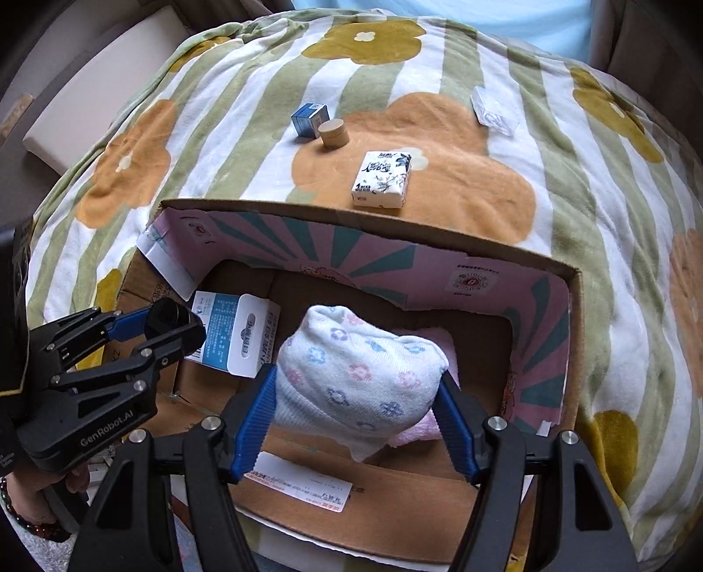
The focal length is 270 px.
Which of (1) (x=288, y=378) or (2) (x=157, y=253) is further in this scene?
(2) (x=157, y=253)

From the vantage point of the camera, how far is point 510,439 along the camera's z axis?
0.198 ft

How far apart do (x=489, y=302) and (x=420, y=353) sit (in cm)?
10.6

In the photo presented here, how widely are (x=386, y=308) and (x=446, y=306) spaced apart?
4.8 cm

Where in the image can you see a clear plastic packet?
(494, 110)

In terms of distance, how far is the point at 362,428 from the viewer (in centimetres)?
9.8

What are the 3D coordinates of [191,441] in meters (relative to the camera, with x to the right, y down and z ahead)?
(-0.046, 0.042, 0.058)

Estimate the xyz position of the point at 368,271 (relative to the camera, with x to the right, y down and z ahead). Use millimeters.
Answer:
(11, -14, 185)

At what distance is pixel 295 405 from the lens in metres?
0.10

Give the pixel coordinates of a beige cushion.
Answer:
[97, 88]

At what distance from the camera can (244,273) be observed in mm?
242

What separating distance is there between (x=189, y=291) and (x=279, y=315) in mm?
88

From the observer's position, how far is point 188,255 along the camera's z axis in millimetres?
210

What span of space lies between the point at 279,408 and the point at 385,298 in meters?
0.13

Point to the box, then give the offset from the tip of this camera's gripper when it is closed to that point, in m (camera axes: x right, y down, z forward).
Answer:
(360, 222), offset (0.004, -0.073, 0.013)

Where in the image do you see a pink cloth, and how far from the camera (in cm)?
(424,429), 15.3 cm

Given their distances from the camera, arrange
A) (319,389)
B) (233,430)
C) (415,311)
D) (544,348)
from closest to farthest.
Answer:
(233,430) < (319,389) < (544,348) < (415,311)

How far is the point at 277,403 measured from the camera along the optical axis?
0.10 metres

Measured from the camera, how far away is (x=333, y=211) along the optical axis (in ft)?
0.46

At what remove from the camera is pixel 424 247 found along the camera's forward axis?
0.14 m

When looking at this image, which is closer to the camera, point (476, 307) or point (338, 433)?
point (338, 433)
